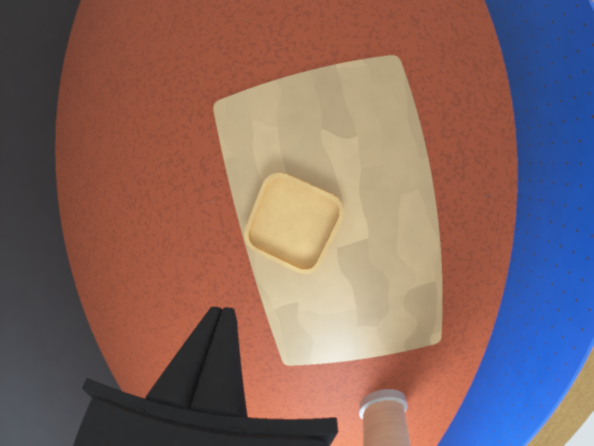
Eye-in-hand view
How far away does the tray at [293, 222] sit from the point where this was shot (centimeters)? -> 31.8 centimeters
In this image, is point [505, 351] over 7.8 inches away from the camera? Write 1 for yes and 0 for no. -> 1
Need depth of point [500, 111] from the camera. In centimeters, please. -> 24.1 centimeters
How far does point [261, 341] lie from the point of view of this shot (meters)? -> 0.372 meters
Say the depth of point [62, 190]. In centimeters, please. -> 40.7 centimeters
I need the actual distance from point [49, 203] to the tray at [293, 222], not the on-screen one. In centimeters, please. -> 60.6 centimeters
